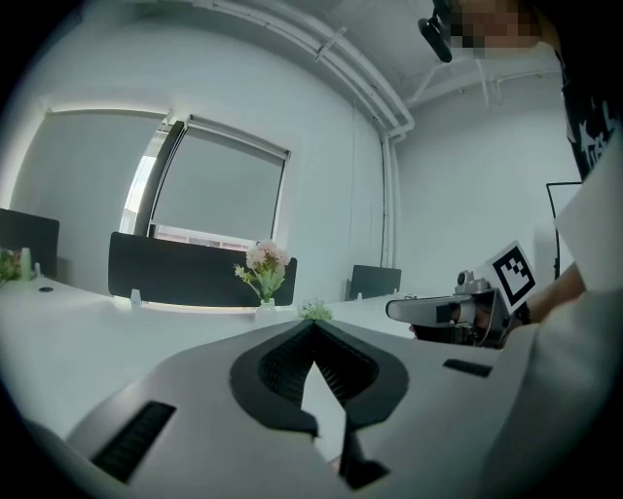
Checking pixel (337, 304) against pixel (408, 148), the one with less depth is pixel (337, 304).
In this image, the depth of pixel (244, 257) is roughly fifty-seven centimetres.
distance from pixel (338, 202) to pixel (250, 235) is roughly sixty-five centimetres
Pixel (338, 202) sits one hundred five centimetres from the camera.
Relative to the camera, pixel (299, 283) sits at a depth of eighty-four centimetres.
